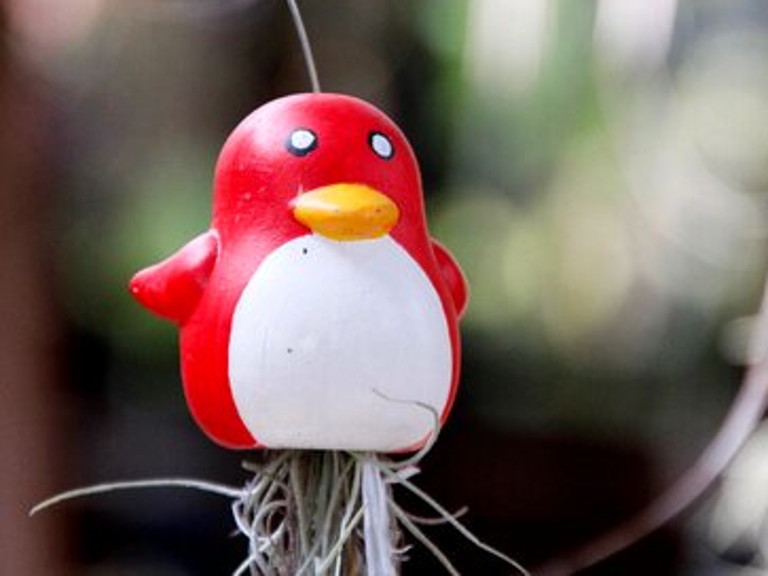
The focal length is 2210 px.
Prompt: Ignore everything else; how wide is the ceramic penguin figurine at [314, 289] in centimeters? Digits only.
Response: 7.4

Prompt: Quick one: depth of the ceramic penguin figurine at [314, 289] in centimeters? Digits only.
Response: 49.6

